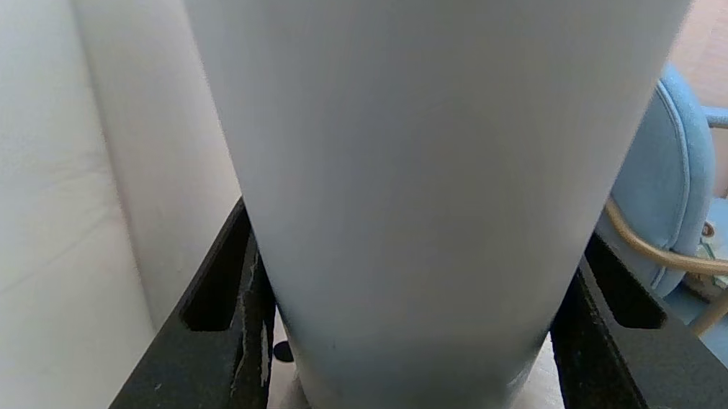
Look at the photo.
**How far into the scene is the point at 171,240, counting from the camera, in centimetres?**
Approximately 12.4 centimetres

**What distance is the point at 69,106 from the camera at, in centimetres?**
Approximately 9.0 centimetres

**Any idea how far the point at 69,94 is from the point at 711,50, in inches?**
Approximately 50.2 inches

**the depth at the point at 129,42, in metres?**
Approximately 0.097 metres

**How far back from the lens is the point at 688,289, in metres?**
Approximately 0.677 metres

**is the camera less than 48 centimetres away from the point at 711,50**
Nope

